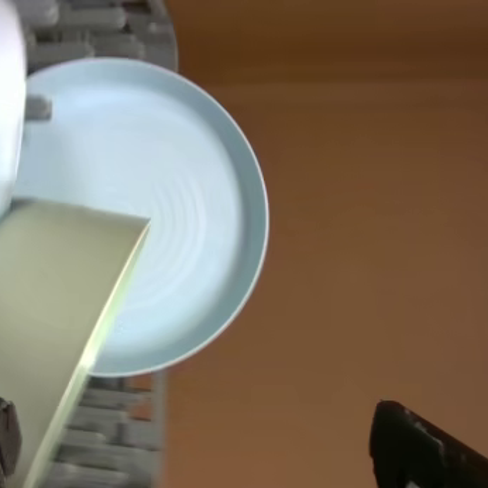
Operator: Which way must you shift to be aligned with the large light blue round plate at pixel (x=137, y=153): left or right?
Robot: Left
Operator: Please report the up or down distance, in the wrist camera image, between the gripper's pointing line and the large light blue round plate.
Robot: 0.007 metres up
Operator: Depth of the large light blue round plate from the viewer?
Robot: 0.295 metres
